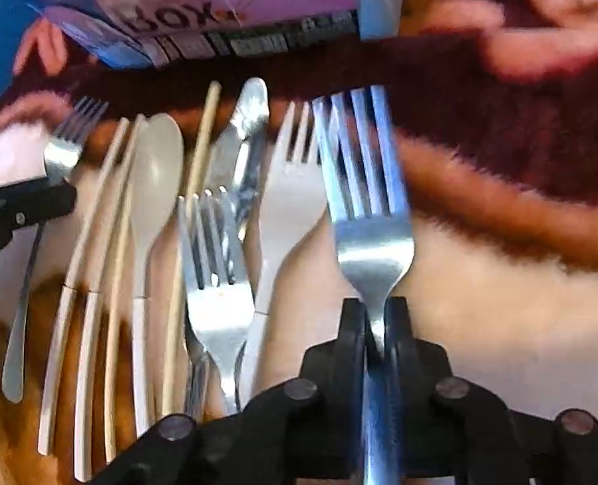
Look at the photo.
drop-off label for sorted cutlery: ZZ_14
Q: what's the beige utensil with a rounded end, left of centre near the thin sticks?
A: a spoon
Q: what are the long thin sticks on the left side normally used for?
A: picking up food
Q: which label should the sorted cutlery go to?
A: The sorted cutlery should go to ZZ_14.
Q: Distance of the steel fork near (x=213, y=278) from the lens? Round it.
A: ~0.14 meters.
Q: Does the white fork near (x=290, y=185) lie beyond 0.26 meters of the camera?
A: No.
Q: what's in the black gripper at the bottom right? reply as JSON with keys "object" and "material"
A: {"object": "fork", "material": "metal"}
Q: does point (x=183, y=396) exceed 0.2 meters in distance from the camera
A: No.
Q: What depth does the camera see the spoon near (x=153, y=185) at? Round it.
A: ~0.17 meters.
